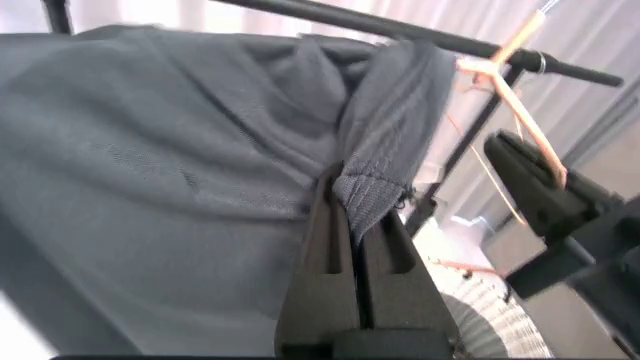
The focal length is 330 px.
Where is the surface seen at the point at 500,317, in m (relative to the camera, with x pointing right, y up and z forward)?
(0.580, -0.429, 1.031)

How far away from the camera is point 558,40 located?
1189 mm

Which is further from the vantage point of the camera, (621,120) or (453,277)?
(621,120)

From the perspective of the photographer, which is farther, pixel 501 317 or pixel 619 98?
pixel 619 98

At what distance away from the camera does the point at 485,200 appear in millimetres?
1839

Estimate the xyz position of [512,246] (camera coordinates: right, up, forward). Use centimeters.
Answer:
(99.9, -32.8, 166.7)

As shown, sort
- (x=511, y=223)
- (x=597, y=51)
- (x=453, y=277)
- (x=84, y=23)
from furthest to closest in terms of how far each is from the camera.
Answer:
(x=511, y=223) > (x=597, y=51) > (x=453, y=277) > (x=84, y=23)

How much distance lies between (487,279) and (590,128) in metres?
1.002

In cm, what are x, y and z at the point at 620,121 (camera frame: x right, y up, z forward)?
(123.7, 25.3, 132.2)

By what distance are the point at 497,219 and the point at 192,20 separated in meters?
1.805

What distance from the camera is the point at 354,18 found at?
0.441 meters

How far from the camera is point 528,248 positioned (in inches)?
62.38

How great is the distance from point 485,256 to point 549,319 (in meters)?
0.410

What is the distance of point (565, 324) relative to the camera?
1.425 m

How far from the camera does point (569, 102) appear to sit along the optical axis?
1.395 metres

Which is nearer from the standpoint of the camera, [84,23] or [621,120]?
[84,23]

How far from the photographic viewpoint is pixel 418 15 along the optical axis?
1.033 metres

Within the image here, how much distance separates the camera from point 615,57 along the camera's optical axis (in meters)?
1.281

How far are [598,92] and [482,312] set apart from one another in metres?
1.073

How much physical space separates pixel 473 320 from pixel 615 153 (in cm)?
90.3

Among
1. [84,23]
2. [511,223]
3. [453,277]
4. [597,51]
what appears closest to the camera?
[84,23]

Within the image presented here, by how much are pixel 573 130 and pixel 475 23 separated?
0.830 meters

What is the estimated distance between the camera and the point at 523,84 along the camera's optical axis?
129.1cm
